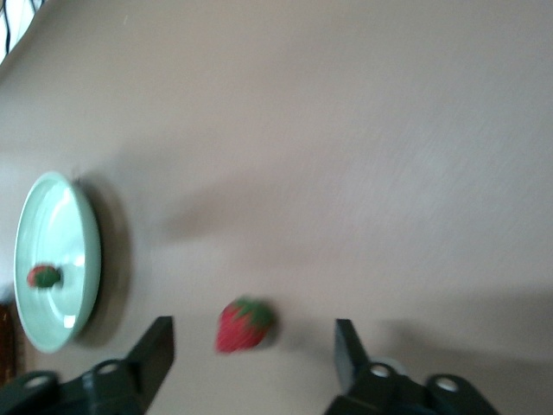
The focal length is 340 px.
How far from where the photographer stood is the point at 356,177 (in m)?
0.20

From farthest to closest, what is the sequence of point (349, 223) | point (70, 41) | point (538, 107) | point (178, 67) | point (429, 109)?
1. point (70, 41)
2. point (178, 67)
3. point (349, 223)
4. point (429, 109)
5. point (538, 107)

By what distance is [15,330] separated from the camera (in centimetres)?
48.9

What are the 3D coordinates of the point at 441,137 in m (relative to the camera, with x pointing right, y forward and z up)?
(0.083, 0.170, 0.037)

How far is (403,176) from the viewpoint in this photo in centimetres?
18.0

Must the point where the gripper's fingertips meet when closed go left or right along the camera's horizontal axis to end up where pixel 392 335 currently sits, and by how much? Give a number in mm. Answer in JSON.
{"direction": "right", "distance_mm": 72}

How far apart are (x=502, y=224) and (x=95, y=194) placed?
37.9cm

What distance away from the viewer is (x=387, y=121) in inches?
7.33

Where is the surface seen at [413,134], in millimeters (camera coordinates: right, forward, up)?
(72, 178, 40)

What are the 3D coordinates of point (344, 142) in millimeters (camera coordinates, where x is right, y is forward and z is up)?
(39, 201, 40)

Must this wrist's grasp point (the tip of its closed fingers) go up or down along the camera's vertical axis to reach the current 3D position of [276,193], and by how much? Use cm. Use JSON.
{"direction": "up", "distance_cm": 7.0}

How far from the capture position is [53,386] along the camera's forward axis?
102 millimetres

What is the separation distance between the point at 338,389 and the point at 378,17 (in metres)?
0.22

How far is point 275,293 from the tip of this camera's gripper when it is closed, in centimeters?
6.1

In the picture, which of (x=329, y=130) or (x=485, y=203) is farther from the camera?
(x=329, y=130)

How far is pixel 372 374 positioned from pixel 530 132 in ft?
0.42

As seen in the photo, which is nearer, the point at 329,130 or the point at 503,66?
the point at 503,66

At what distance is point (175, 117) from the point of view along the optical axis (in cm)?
29.5

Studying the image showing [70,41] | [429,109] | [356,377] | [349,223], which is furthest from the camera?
[70,41]

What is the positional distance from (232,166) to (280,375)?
0.15 meters

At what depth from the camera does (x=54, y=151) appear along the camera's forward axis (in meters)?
0.44

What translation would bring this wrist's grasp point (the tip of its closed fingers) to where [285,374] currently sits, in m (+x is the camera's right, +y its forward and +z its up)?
(0.015, 0.052, -0.048)

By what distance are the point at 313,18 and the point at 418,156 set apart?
11.7 cm

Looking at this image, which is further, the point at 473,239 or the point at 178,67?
the point at 178,67

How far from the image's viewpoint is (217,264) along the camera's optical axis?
257mm

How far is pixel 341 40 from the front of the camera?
0.20 metres

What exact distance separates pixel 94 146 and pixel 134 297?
183 mm
